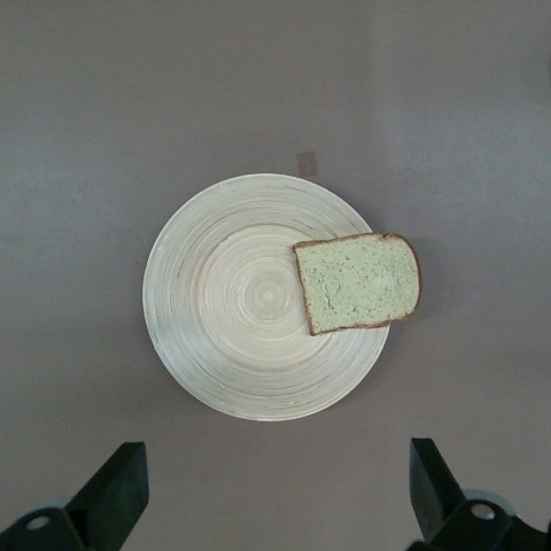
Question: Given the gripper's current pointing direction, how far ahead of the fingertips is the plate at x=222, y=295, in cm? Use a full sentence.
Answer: In the gripper's forward direction, the gap from the tips to the plate measures 40.4 centimetres.

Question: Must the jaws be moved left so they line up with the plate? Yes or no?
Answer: Yes.

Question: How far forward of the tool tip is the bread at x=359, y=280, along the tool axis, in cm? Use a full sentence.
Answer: For the fingertips to be even with the bread at x=359, y=280, the arm must advance 36.0 centimetres.

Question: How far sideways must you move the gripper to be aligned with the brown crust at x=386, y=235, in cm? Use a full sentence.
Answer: The lateral move that lines the hand up with the brown crust at x=386, y=235 is 9.7 centimetres right.

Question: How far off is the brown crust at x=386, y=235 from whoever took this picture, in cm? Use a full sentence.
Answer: The brown crust at x=386, y=235 lies at roughly 50.2 centimetres from the camera.

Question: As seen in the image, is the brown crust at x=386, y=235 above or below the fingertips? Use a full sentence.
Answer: The brown crust at x=386, y=235 appears above the fingertips in the image.

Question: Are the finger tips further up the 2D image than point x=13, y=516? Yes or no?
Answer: Yes.

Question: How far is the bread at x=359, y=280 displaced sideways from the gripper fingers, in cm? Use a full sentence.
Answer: To be in line with the bread at x=359, y=280, the fingertips should slide 6.9 centimetres right.

